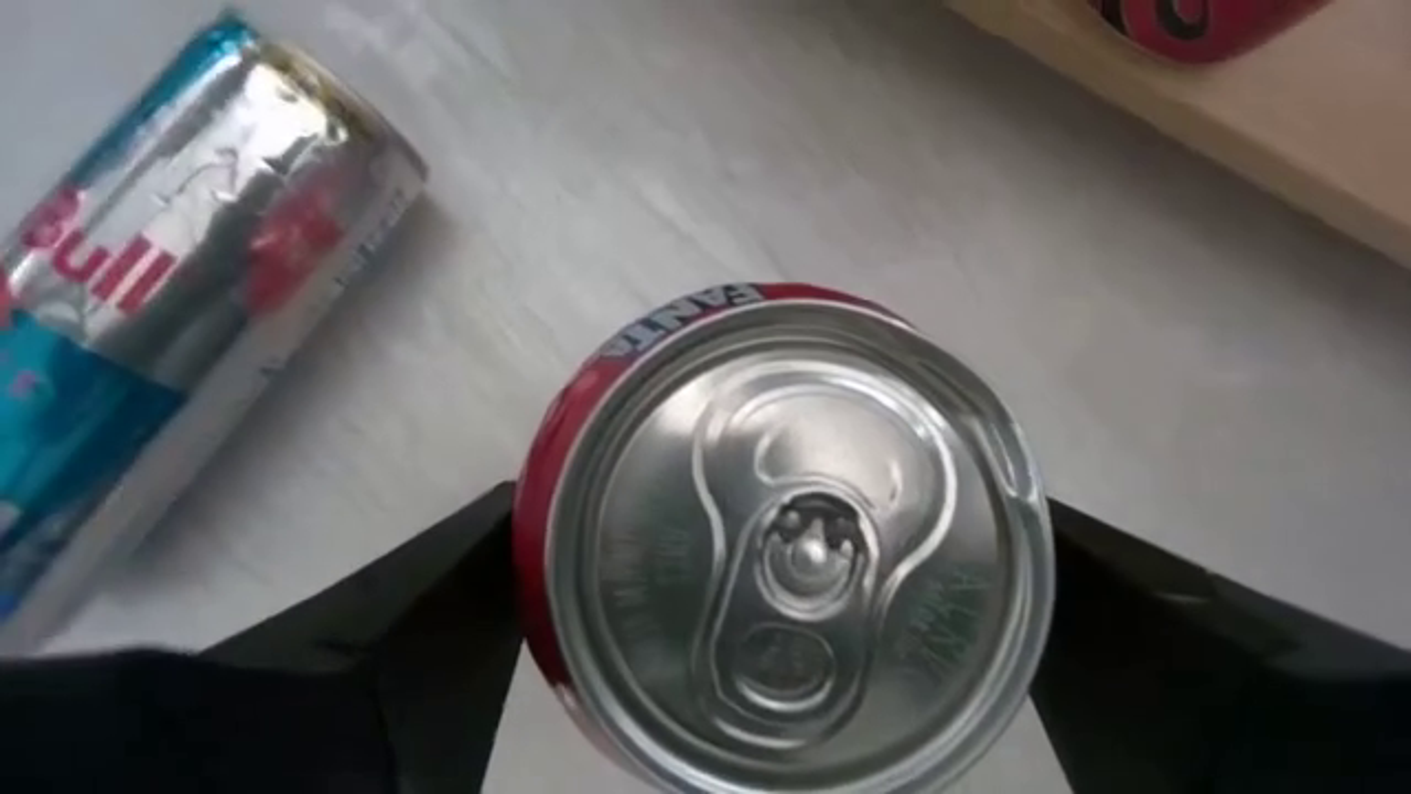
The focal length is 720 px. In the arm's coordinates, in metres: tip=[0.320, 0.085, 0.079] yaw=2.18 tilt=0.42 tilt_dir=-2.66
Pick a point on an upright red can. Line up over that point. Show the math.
Upright red can: pixel (785, 530)
Spot straight below the gripper: (770, 518)
Gap right in the picture ~ -0.003 m
Gap up in the picture ~ 0.002 m
Picture right, in the arm's axes = (cos(yaw), sin(yaw)) = (cos(2.18), sin(2.18)) = (-0.572, 0.820)
Picture up, in the arm's axes = (-sin(yaw), cos(yaw)) = (-0.820, -0.572)
Move = gap right * picture right + gap up * picture up = -0.003 * (-0.572, 0.820) + 0.002 * (-0.820, -0.572) = (0.000, -0.004) m
Target = tip + move = (0.320, 0.085) + (0.000, -0.004) = (0.320, 0.081) m
Length of the move = sqrt(0.000**2 + (-0.004)**2) = 0.004 m
Lined up already (within 0.02 m)? 0.004 < 0.02, so yes
